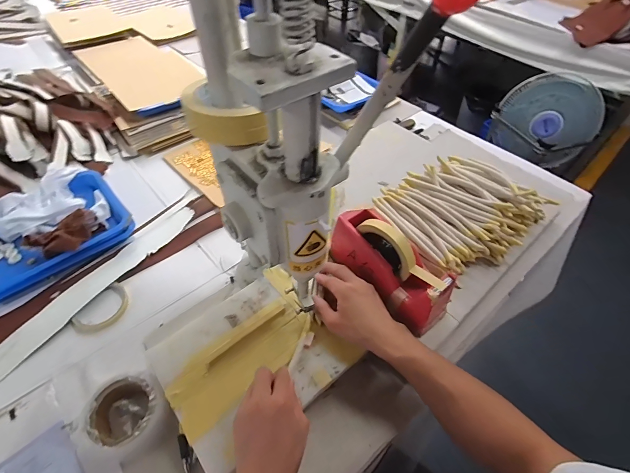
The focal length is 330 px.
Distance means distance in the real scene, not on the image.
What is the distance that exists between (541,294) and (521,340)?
0.499 meters

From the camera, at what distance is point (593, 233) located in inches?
41.14

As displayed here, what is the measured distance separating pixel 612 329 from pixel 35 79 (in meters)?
1.946

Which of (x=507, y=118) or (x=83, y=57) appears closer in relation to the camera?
(x=83, y=57)

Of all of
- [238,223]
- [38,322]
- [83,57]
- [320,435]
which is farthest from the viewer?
[83,57]

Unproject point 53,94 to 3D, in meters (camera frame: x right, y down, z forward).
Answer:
(-0.750, -0.408, 0.940)

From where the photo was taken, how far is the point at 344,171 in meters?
0.407

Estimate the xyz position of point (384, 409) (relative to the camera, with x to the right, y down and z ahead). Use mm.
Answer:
(104, 259, 492)

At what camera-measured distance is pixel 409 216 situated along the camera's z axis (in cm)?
59.0

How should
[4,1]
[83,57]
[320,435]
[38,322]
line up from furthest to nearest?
1. [4,1]
2. [83,57]
3. [38,322]
4. [320,435]

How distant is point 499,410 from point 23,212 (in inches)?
33.77

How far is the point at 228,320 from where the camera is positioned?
0.494 meters

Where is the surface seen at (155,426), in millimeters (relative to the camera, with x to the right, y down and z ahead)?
(-204, 243, 420)

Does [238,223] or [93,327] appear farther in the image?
[93,327]

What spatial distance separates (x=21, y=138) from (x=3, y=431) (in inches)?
23.03

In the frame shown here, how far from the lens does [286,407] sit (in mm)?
359

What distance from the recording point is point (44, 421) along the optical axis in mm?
446

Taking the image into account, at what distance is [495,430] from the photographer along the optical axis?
394mm

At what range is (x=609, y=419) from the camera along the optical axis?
1061mm

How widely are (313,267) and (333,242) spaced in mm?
180

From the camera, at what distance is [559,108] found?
1411mm

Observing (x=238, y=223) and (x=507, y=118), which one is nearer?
(x=238, y=223)

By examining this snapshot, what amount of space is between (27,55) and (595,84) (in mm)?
2184
